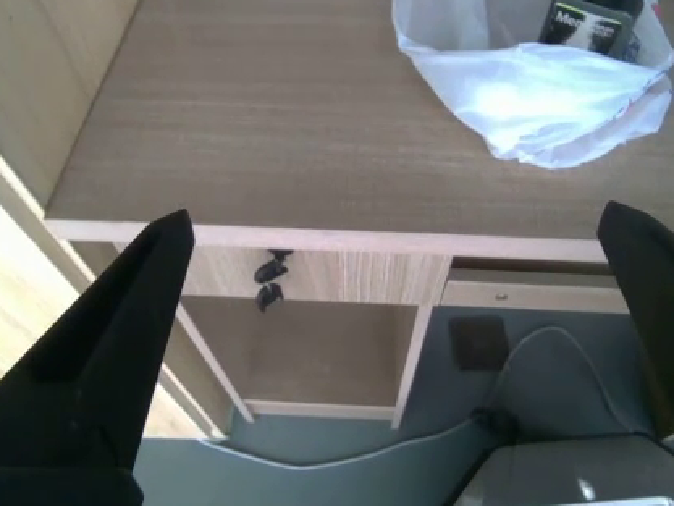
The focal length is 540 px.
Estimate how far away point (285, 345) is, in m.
0.97
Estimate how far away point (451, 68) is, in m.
0.41
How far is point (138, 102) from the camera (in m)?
0.46
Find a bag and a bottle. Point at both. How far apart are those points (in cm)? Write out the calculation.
Bag: pixel (555, 101), depth: about 38.6 cm
Bottle: pixel (593, 8), depth: about 38.5 cm
Offset in the image plane: about 7.3 cm
Depth offset = 38.6 - 38.5 = 0.1 cm
Straight-line distance = sqrt(offset in the image plane^2 + depth offset^2) = sqrt(7.3^2 + 0.1^2) = 7.3 cm
